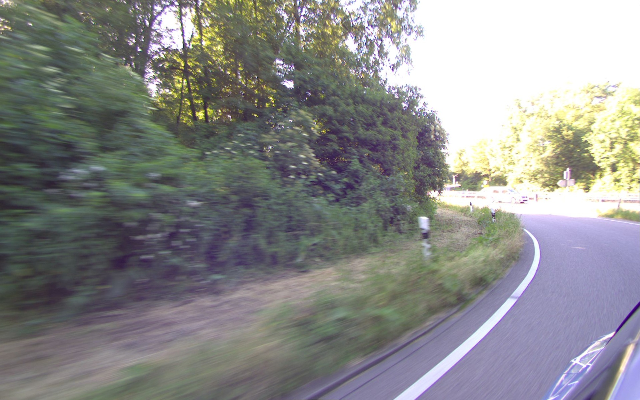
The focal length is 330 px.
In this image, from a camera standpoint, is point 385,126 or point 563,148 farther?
point 563,148

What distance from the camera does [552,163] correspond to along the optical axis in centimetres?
6229

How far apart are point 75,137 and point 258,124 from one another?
7706 millimetres

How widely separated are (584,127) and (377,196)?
3207 inches

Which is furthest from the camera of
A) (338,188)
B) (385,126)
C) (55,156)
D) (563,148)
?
(563,148)

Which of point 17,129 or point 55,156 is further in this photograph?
point 55,156

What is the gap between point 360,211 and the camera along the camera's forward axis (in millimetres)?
10440

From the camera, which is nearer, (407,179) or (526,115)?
(407,179)

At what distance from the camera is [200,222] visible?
6630 millimetres

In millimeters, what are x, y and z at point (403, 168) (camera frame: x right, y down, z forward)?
(3704, -1112, 13919)

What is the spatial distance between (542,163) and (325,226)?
6761cm

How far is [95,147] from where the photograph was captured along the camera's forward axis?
6.27 m

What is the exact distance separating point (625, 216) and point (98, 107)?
2427cm

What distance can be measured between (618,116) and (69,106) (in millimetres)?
71053

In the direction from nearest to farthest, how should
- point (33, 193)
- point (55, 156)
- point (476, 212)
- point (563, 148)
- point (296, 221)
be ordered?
1. point (33, 193)
2. point (55, 156)
3. point (296, 221)
4. point (476, 212)
5. point (563, 148)

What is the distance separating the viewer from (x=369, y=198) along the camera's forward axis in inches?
427

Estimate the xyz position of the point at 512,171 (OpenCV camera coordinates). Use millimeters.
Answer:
(44163, -5369, 74229)

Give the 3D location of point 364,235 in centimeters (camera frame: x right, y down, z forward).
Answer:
(144, 112, 978)

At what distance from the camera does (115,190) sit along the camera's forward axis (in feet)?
15.7

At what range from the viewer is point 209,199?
305 inches

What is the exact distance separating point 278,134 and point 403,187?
599 centimetres

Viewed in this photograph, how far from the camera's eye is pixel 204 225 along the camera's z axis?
6.65 meters

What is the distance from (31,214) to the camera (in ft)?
14.9
